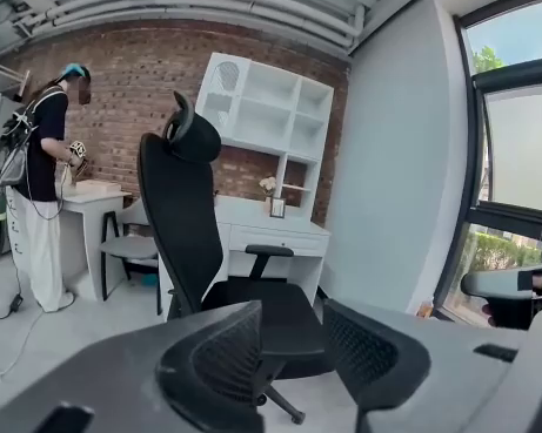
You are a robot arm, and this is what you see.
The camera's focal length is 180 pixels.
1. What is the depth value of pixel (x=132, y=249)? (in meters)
About 1.075 meters.
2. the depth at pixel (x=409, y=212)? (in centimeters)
About 81.9 centimeters.
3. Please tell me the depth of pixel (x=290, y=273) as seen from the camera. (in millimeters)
About 1654 millimeters.
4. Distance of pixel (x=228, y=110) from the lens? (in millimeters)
About 1176 millimeters.
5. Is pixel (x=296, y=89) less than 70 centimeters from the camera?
No.
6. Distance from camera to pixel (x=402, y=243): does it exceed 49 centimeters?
Yes.
